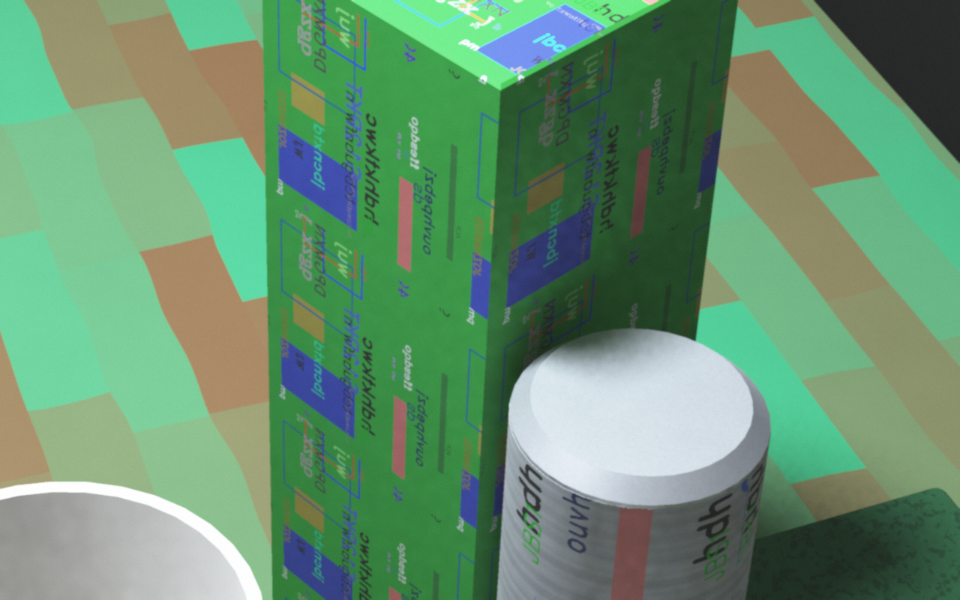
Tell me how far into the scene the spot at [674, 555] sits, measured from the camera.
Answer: Approximately 493 millimeters.
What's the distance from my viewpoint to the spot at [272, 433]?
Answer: Approximately 592 millimeters.
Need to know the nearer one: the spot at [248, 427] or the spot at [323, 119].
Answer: The spot at [323, 119].
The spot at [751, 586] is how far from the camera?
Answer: Approximately 609 millimeters.
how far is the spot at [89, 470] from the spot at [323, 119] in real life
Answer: Approximately 190 millimeters.
